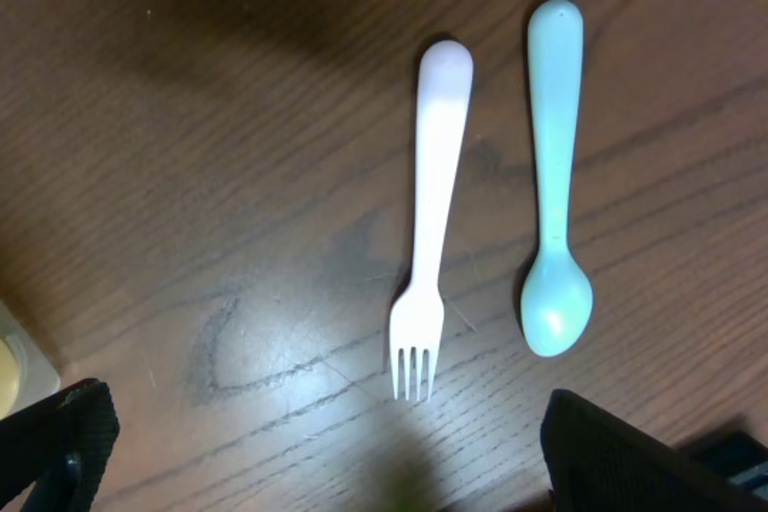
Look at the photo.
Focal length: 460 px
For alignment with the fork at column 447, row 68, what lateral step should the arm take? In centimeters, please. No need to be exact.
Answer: Right: 5 centimeters.
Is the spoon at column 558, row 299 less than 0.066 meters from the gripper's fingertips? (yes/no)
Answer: No.
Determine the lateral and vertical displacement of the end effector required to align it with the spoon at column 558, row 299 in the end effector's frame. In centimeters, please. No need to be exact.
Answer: Right: 11 centimeters, down: 4 centimeters.
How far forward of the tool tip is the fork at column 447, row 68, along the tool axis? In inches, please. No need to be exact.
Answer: Approximately 5 inches.
